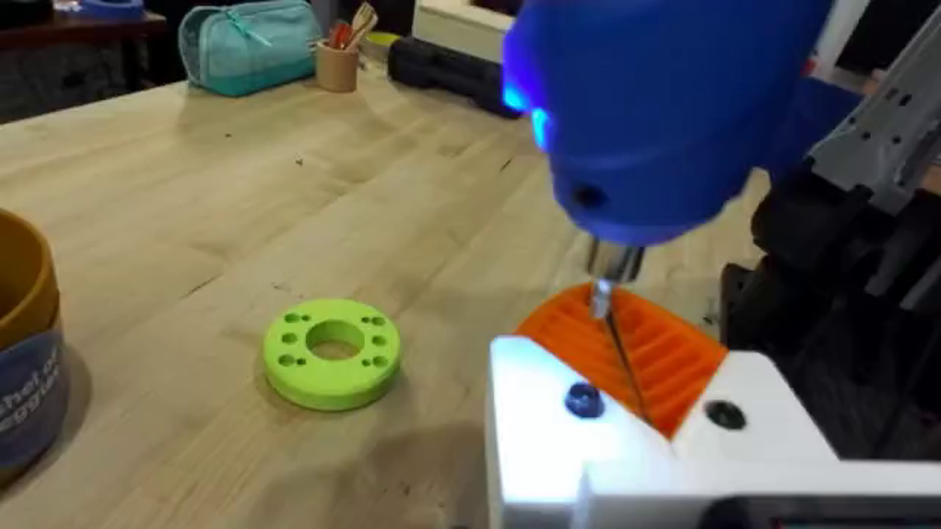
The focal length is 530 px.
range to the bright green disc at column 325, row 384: 32.1cm
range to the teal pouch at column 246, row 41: 67.0cm
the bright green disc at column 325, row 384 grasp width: 8.3cm
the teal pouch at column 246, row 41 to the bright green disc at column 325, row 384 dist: 53.3cm
